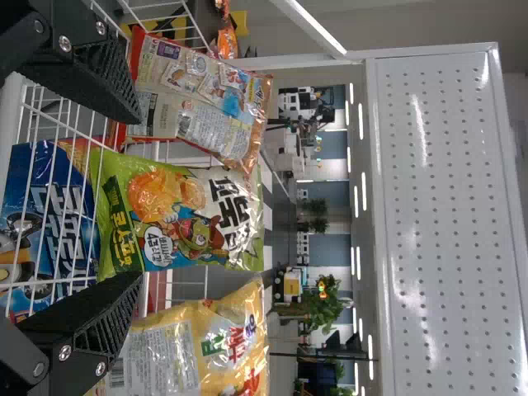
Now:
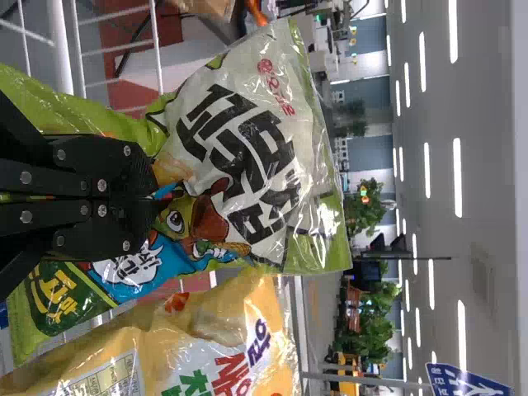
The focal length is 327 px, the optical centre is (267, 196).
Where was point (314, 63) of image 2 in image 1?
[283, 163]
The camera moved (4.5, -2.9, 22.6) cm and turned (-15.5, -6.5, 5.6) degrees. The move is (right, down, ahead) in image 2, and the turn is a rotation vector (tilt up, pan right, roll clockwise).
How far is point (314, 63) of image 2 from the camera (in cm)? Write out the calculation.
In image 1: (283, 163)
Lens distortion: small
With the camera's turn undone = (283, 163) rotated by (15.5, 6.5, -5.6) degrees = (315, 64)
Disparity in x = 315 − 314 = 1 px, too small to triangulate
Depth ≈ 658.7 cm
